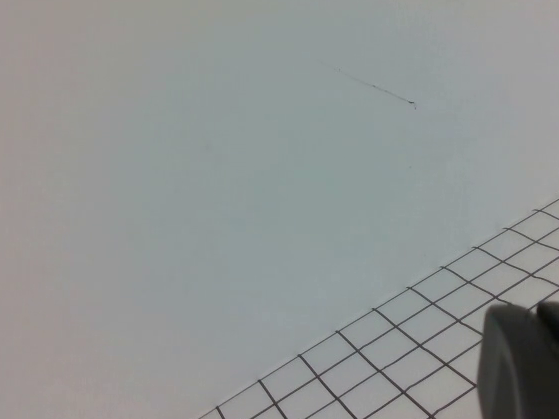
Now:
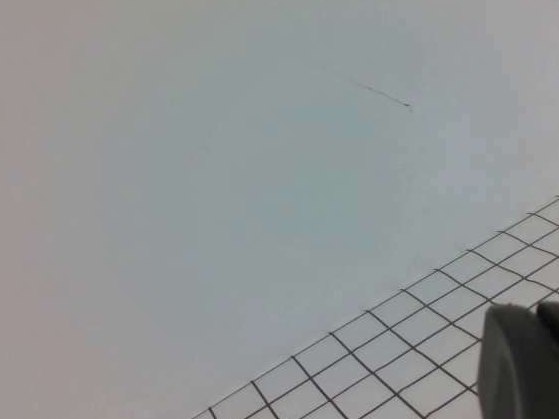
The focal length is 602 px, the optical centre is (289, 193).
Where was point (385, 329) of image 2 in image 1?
[392, 327]
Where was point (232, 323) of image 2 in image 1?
[239, 322]
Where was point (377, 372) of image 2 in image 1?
[384, 370]
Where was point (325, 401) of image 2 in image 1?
[332, 400]
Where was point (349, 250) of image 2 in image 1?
[355, 248]
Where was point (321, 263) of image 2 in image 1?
[327, 262]
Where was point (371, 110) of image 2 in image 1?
[376, 108]
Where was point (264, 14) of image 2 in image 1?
[268, 13]
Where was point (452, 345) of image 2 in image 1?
[459, 342]
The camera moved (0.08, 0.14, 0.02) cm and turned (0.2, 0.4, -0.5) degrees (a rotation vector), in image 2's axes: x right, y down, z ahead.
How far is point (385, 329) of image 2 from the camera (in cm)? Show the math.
Same point in image 1: (392, 327)
Lens distortion: small
Without the rotation = (392, 327) rotated by (-0.2, -0.4, 0.5) degrees = (387, 330)
Parallax in x = 387 − 385 = 2 px, too small to triangulate
Depth by eye ≈ 65.4 cm
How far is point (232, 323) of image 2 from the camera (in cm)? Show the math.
Same point in image 1: (239, 322)
Lens distortion: small
Without the rotation = (239, 322) rotated by (-0.2, -0.4, 0.5) degrees = (234, 324)
Parallax in x = 234 − 232 = 2 px, too small to triangulate
Depth by eye ≈ 59.1 cm
